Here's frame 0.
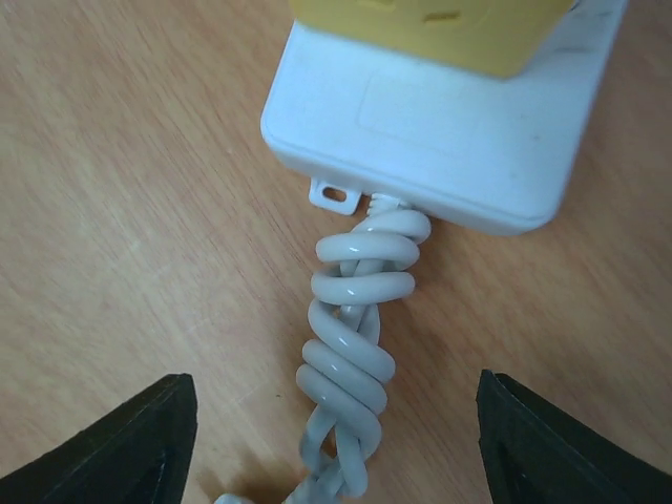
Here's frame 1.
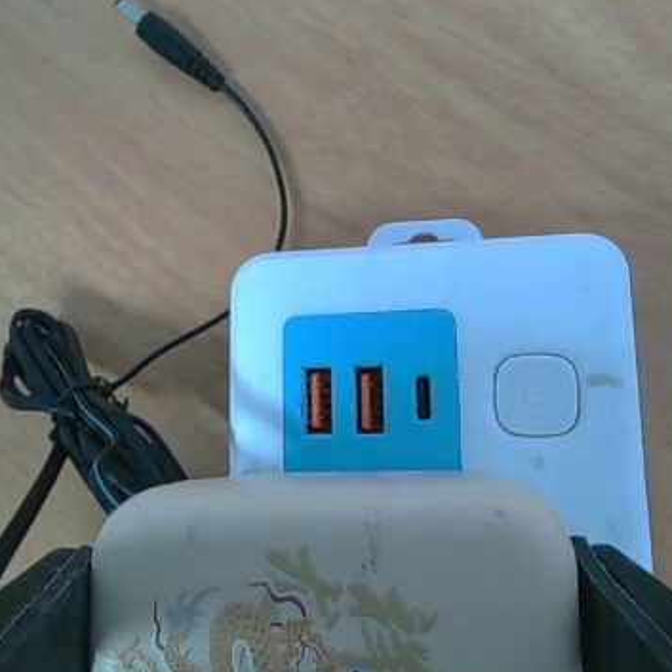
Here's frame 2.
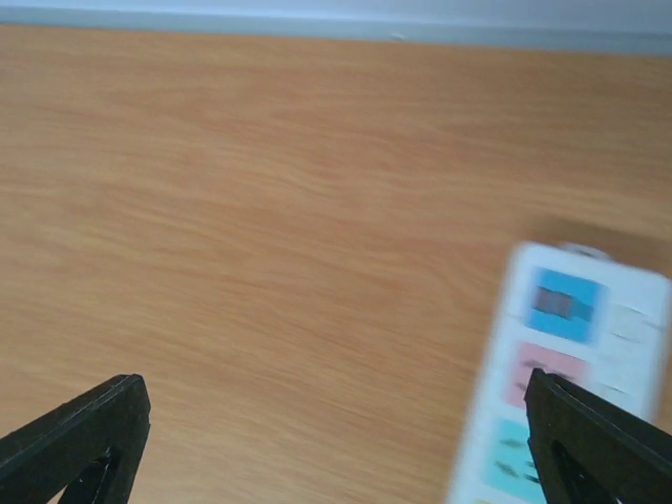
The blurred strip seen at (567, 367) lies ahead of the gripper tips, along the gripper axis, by 9.3 cm.
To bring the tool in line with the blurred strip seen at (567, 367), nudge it right.
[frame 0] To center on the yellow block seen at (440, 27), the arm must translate right.
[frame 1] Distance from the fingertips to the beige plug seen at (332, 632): 1.6 cm.
